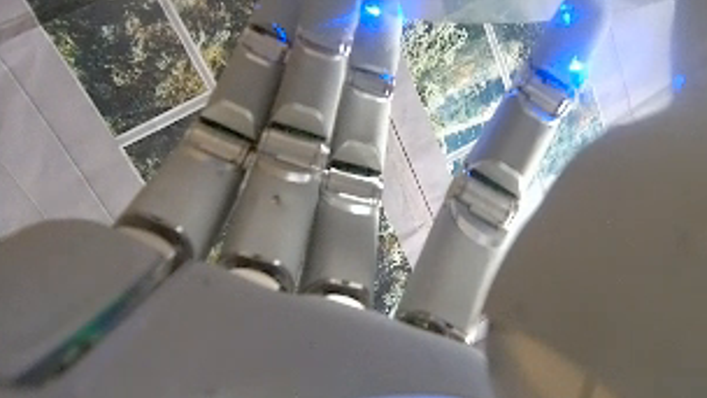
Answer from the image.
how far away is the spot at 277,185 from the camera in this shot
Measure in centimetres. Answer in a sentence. The depth of the spot at 277,185 is 11.0 centimetres.
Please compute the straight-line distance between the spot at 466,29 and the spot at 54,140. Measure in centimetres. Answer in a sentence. The spot at 54,140 lies at a distance from the spot at 466,29 of about 47.2 centimetres.
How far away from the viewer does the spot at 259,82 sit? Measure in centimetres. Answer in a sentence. The camera is separated from the spot at 259,82 by 11.9 centimetres.
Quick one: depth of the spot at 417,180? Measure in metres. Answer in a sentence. In camera coordinates, the spot at 417,180 has a depth of 0.673 metres.
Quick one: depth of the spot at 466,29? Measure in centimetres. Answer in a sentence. Along the camera's viewing axis, the spot at 466,29 is 62.5 centimetres out.
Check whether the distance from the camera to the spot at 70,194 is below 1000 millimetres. yes
